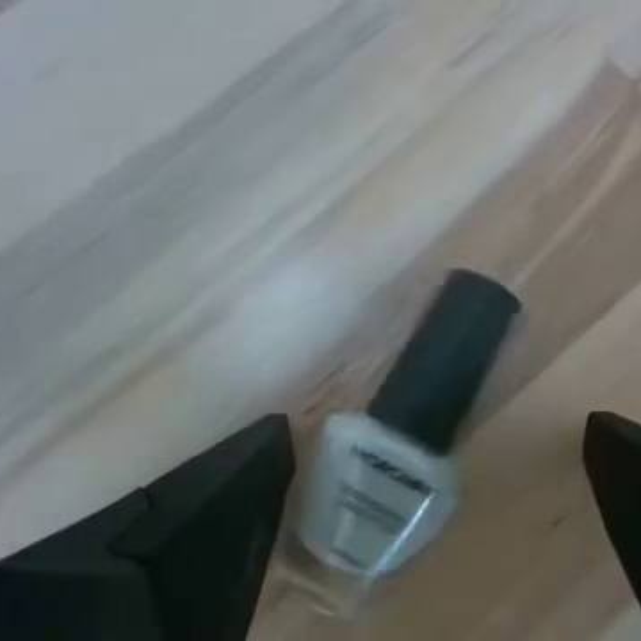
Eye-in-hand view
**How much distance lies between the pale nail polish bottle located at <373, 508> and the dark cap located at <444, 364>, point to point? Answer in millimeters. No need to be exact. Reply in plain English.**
Around 29 mm, point to point.

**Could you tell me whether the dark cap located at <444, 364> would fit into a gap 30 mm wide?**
yes

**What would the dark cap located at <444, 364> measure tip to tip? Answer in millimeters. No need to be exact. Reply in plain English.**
My estimate is 34 mm.

